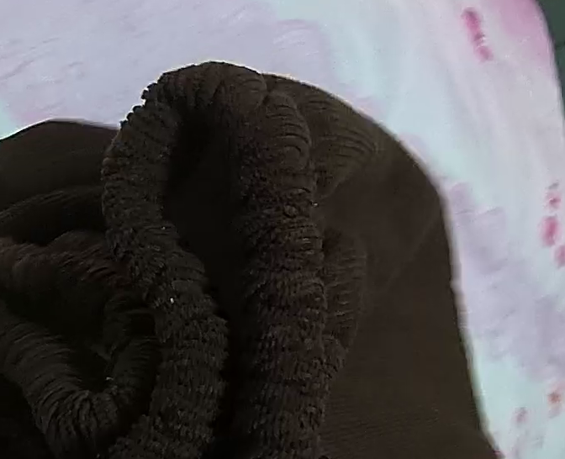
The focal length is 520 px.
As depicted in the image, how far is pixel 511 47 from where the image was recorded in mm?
712

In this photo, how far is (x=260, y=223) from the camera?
0.261 feet

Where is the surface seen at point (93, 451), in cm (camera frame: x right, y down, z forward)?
(-3.0, 3.6, 7.4)

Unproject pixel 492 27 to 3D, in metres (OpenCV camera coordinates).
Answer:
(0.310, -0.289, 0.660)

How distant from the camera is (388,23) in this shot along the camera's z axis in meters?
0.422

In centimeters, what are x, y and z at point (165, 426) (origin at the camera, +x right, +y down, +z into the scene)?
(-1.7, 3.0, 7.2)

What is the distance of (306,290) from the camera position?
78mm

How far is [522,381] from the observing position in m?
0.594

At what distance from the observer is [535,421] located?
0.636m

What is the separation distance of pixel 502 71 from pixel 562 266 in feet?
0.991

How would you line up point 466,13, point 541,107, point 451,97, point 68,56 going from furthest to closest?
point 541,107 > point 466,13 > point 451,97 > point 68,56

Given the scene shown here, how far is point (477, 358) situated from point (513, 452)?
16.9 cm

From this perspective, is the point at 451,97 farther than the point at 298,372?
Yes

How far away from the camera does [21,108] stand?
0.651 feet

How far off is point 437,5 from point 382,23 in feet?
0.524

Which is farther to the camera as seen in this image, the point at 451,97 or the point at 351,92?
the point at 451,97

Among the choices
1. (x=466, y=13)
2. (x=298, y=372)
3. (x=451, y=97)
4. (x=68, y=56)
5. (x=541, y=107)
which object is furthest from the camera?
(x=541, y=107)

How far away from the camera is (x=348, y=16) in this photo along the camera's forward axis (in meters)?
0.371

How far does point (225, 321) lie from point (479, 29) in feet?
2.176

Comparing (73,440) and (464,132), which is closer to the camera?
(73,440)

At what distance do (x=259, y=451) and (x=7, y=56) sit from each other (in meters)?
0.202

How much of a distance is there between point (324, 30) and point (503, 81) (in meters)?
0.403

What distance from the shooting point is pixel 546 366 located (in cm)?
68.6
